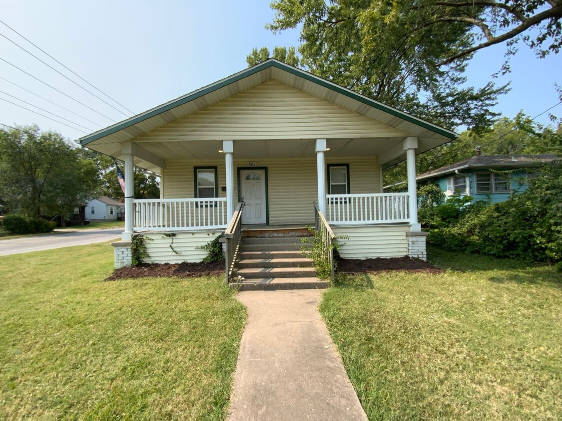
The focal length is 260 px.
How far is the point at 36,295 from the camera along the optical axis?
5027 millimetres

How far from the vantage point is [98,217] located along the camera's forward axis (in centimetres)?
4800

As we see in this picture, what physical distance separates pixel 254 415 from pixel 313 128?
6.41m

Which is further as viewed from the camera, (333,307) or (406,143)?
(406,143)

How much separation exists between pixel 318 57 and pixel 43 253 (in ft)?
52.8

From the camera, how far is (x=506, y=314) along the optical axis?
3.73 metres

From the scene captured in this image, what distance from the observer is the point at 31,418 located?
2039mm

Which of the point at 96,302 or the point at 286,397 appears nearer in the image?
the point at 286,397

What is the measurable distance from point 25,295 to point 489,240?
449 inches

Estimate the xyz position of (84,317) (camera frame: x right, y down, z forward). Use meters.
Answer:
(-2.97, 1.62, 3.87)

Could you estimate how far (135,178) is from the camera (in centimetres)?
4088

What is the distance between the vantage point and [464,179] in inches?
583

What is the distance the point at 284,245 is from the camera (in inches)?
257

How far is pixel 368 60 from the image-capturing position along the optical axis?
10.1 meters

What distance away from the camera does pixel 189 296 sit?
15.2 ft

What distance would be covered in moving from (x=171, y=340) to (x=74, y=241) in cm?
1812

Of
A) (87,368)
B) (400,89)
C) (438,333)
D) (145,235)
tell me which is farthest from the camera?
(400,89)

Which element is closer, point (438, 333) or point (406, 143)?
point (438, 333)

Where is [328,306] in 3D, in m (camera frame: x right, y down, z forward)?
(0.77, 1.53, 4.08)

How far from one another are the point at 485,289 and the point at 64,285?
8.69 m

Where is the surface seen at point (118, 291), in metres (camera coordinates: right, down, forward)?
(-3.23, 1.62, 5.08)

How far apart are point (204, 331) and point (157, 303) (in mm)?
1542

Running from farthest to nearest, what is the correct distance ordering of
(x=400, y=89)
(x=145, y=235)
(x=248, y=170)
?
(x=400, y=89)
(x=248, y=170)
(x=145, y=235)
